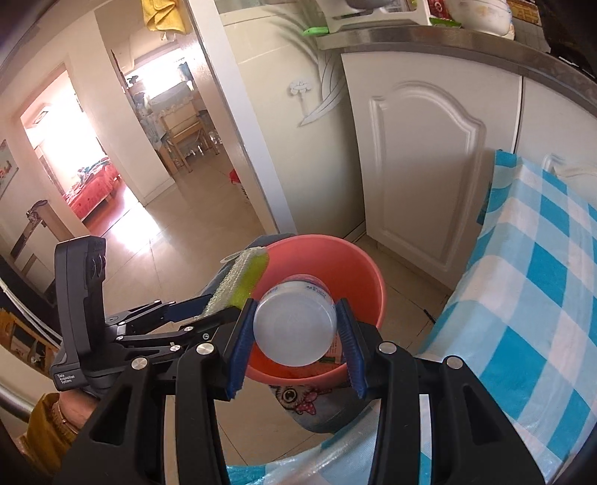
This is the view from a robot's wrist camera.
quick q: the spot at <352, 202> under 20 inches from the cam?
no
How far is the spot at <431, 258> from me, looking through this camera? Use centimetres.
approx. 61.9 centimetres
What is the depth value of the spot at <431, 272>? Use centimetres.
approx. 65.6 centimetres
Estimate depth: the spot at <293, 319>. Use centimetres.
approx. 9.9 centimetres
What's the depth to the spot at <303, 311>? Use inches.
approx. 3.9 inches
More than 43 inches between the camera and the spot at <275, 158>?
no
